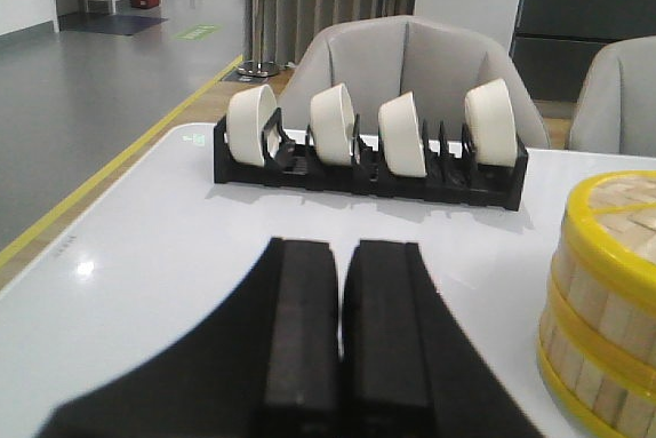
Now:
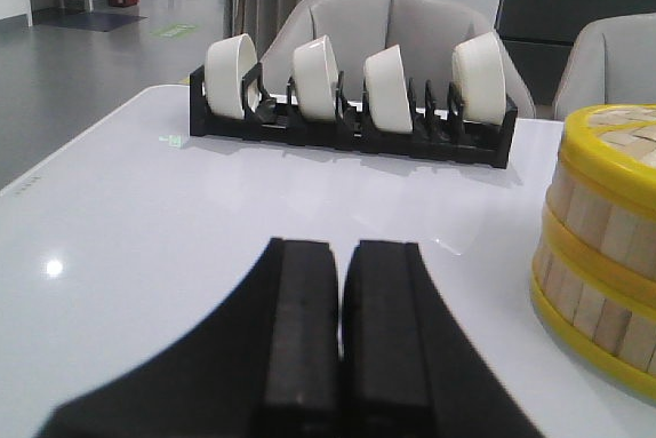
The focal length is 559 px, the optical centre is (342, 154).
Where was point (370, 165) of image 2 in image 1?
[386, 210]
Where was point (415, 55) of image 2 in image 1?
[431, 83]
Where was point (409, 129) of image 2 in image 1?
[423, 174]
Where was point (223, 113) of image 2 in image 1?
[244, 161]
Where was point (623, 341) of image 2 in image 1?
[620, 416]
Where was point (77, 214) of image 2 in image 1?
[114, 276]
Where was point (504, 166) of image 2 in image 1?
[516, 208]
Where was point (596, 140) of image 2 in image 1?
[595, 223]
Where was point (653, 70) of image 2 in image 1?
out of view
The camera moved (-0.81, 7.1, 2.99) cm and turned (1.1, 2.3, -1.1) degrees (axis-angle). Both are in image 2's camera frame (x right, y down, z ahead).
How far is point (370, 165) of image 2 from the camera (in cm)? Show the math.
Same point in image 1: (386, 210)
Lens distortion: small
With the camera's turn undone = (386, 210) rotated by (-1.1, -2.3, 1.1) degrees = (362, 221)
Parallax in y = 221 - 165 = 56 px
Pixels from centre = 221 - 154 = 67 px
Depth = (focal length × move down - pixels from centre × move ahead) / parallax = (559 × 7.1 - 67 × 2.99) / 56 = (3968.9 - 200.33) / 56 = 3768.57 / 56 = 67.3 cm
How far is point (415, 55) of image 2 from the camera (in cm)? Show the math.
Same point in image 1: (431, 83)
Lens distortion: small
With the camera's turn undone = (431, 83) rotated by (-1.1, -2.3, 1.1) degrees = (409, 96)
Parallax in y = 96 - 55 = 41 px
Pixels from centre = 96 - 154 = -58 px
Depth = (focal length × move down - pixels from centre × move ahead) / parallax = (559 × 7.1 - (-58) × 2.99) / 41 = (3968.9 - (-173.42)) / 41 = 4142.32 / 41 = 101.0 cm
